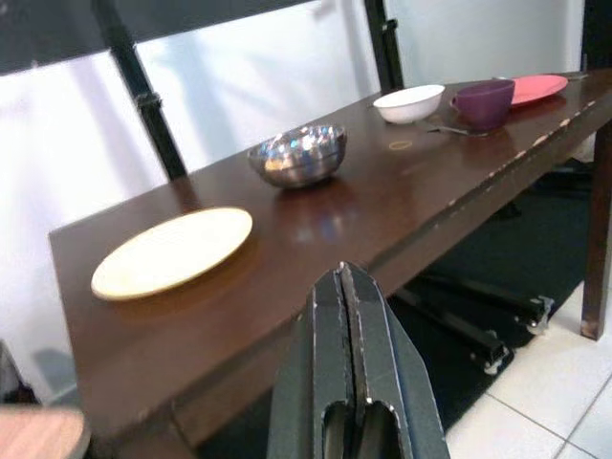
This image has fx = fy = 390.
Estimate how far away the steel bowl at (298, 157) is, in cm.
60.3
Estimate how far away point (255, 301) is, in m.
0.377
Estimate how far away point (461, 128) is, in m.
0.672
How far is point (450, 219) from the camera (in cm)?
45.8
